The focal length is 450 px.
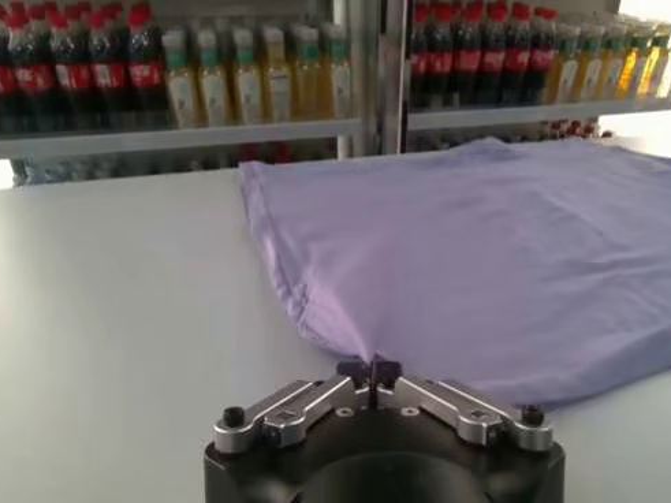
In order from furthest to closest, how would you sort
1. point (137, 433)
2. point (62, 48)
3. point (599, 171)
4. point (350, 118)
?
point (350, 118), point (62, 48), point (599, 171), point (137, 433)

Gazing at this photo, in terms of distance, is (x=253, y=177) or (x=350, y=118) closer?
(x=253, y=177)

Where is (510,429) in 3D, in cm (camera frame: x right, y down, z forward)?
(6.3, 6.4, 15.8)

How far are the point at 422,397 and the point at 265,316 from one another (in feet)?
0.49

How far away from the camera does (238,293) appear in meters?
0.33

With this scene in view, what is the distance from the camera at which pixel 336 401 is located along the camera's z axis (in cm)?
18.5

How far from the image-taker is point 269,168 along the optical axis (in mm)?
549

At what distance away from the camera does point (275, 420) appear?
0.16m

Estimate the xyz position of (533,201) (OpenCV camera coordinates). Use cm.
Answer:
(20.9, -5.3, 47.0)

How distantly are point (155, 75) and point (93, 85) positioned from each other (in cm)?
12.3

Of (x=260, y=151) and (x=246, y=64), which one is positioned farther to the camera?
(x=260, y=151)

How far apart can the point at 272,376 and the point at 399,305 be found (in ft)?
0.35

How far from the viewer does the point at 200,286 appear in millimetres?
340

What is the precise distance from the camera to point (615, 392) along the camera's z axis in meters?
0.25

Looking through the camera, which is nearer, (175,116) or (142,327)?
(142,327)

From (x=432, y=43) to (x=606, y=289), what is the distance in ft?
2.93

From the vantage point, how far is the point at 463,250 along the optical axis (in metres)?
0.39

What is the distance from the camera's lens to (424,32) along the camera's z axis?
3.402ft

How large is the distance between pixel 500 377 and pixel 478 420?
0.352 ft

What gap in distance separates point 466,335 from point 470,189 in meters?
0.25

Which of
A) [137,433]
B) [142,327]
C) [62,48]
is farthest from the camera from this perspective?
[62,48]

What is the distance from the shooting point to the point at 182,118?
990 millimetres

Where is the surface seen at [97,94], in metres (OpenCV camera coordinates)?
(-0.494, -0.325, 0.939)
